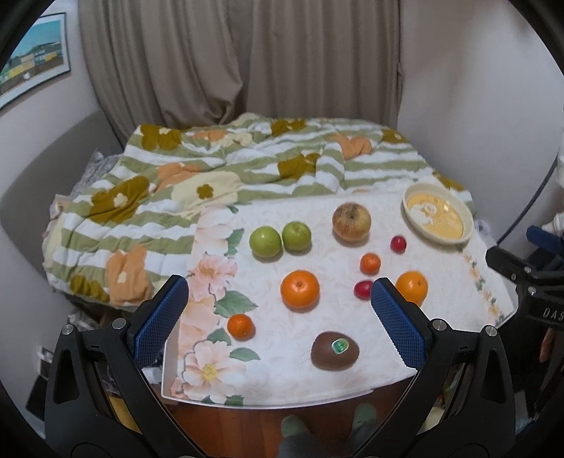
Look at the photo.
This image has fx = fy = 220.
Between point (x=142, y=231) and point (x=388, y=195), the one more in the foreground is point (x=388, y=195).
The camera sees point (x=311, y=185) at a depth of 28 inches.
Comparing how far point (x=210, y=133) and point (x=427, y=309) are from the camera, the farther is point (x=210, y=133).
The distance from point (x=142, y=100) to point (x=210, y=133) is 26 inches.
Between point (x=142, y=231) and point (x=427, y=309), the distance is 34 inches.
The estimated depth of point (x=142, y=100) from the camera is 44 inches.
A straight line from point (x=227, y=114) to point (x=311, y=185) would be 36 inches long.
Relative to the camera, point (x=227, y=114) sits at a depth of 51 inches.
